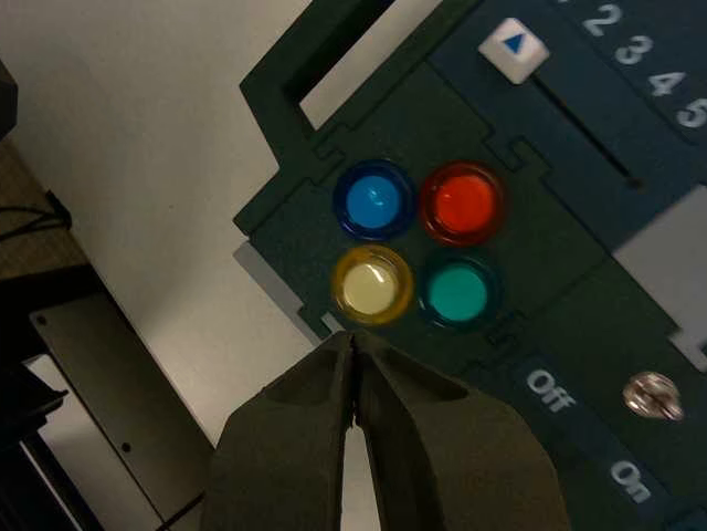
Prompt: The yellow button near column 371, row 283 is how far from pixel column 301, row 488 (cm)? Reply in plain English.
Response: The distance separating pixel column 301, row 488 and the yellow button near column 371, row 283 is roughly 12.0 cm.

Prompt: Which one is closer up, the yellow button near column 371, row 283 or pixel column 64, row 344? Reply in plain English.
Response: In the depth comparison of the yellow button near column 371, row 283 and pixel column 64, row 344, the closer one is the yellow button near column 371, row 283.

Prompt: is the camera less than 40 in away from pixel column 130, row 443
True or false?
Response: true

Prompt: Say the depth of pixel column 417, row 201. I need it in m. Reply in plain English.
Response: Pixel column 417, row 201 appears at a camera distance of 0.183 m.

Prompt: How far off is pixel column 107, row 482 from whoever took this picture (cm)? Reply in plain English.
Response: Pixel column 107, row 482 has a depth from the camera of 41.5 cm.

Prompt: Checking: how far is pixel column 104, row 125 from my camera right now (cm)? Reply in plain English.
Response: The estimated depth of pixel column 104, row 125 from the camera is 28.7 cm.

